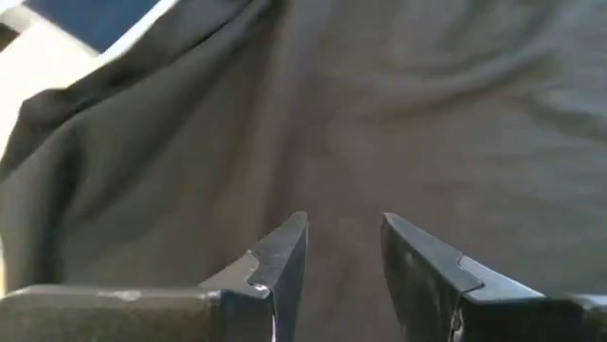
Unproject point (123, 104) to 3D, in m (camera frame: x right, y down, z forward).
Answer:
(-0.137, -0.052, 0.229)

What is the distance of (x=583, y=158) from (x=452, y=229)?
0.101 m

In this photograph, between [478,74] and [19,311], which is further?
[478,74]

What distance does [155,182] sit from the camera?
220mm

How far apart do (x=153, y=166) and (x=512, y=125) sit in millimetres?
257

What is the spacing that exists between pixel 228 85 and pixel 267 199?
0.327 ft

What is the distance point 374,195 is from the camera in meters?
0.202

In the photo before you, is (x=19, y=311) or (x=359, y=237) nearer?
(x=19, y=311)

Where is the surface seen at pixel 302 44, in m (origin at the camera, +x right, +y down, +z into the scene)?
(-0.003, -0.106, 0.249)

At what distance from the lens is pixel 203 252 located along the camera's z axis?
19.9 centimetres

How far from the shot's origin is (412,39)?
243 millimetres

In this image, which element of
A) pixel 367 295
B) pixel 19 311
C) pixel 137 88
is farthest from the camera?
pixel 137 88

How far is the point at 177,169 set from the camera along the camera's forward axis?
0.222m

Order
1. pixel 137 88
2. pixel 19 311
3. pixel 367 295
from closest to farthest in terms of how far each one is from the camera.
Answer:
pixel 19 311 → pixel 367 295 → pixel 137 88

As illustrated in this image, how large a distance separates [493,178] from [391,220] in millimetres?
141

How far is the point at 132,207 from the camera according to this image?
214 mm

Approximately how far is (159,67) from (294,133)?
128mm

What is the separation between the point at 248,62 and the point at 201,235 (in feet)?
0.461

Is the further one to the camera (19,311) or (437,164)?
(437,164)

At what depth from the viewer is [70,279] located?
20.0 centimetres

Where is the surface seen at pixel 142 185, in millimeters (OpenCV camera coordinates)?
(-117, 8, 219)

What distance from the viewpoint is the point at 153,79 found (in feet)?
0.781

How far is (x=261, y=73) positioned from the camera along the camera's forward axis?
0.798 feet
